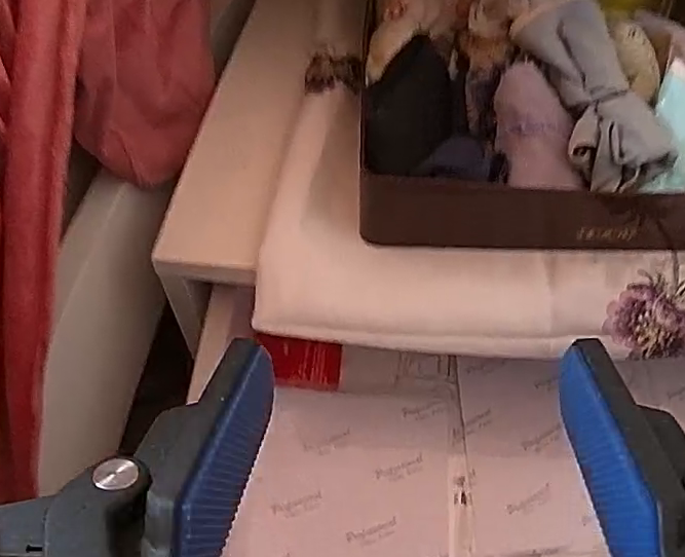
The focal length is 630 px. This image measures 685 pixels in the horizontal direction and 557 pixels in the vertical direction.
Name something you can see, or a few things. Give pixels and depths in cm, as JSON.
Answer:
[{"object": "folded white flowered cloth", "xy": [481, 287], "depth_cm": 33.2}, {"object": "brown box", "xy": [583, 225], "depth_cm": 32.2}]

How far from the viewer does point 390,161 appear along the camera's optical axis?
32.8 cm

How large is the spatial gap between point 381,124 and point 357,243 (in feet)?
0.215

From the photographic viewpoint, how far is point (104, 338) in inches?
14.57

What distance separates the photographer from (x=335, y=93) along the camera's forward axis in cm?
40.5

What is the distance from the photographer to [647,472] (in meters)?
0.076

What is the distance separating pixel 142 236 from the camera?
40.0cm

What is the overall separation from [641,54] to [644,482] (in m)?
0.338

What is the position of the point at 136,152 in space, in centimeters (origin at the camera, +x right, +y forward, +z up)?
(-12.8, 37.0, 7.3)

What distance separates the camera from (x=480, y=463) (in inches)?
15.59

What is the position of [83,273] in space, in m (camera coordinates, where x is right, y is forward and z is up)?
(-0.147, 0.339, -0.002)

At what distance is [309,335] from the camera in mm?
333

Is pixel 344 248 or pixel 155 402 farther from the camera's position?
pixel 155 402

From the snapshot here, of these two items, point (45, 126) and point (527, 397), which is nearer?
point (45, 126)

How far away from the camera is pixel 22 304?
0.809ft

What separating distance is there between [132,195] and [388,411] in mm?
217

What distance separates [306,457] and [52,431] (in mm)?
161

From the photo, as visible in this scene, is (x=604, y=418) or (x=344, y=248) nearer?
(x=604, y=418)
